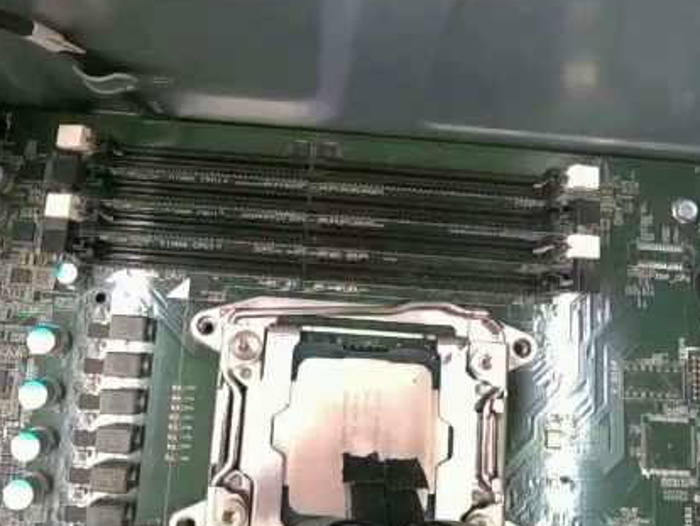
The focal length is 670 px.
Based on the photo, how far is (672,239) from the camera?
213mm

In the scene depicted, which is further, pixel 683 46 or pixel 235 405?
pixel 235 405

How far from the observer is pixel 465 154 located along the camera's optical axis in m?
0.211

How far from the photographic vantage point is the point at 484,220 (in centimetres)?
20.8

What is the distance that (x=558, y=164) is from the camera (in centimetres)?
21.3

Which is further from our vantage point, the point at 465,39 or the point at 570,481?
the point at 570,481

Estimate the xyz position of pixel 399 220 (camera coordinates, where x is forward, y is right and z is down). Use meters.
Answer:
(0.207, 0.015, -0.013)

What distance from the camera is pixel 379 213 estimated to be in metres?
0.207

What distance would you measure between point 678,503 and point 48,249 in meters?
0.197

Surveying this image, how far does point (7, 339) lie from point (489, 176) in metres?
0.154

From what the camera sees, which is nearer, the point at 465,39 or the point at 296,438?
the point at 465,39

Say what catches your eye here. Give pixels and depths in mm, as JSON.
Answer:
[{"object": "cpu", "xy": [352, 401], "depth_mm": 191}, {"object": "metal-framed socket", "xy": [234, 401], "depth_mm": 193}]

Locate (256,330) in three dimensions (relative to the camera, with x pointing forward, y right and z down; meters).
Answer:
(0.196, -0.027, 0.020)

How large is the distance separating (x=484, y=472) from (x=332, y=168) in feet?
0.330

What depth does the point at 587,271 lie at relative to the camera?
193 mm

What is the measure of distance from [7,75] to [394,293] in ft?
0.422

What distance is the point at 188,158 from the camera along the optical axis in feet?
0.676

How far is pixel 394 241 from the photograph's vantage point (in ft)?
0.674
